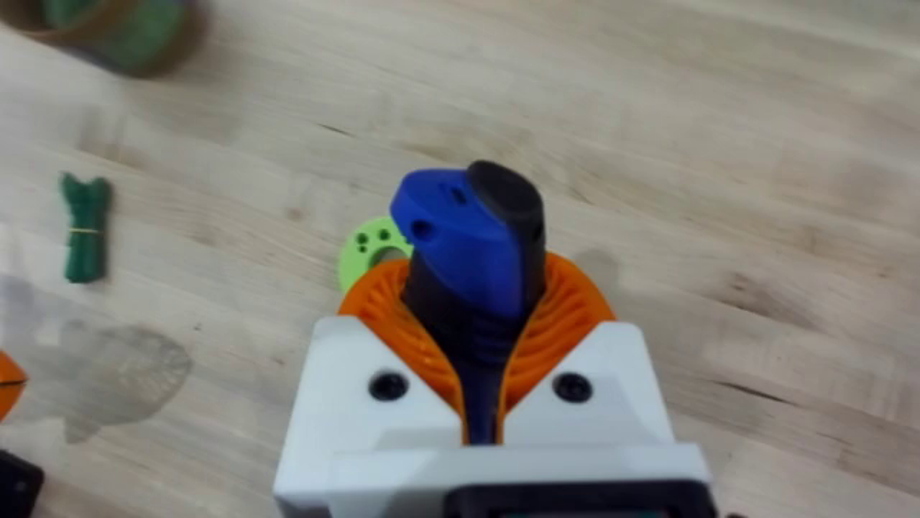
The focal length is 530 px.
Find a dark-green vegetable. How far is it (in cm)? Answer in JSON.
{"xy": [84, 228], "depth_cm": 48.8}
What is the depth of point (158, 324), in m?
0.48
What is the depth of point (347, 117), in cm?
48.2
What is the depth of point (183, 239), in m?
0.49
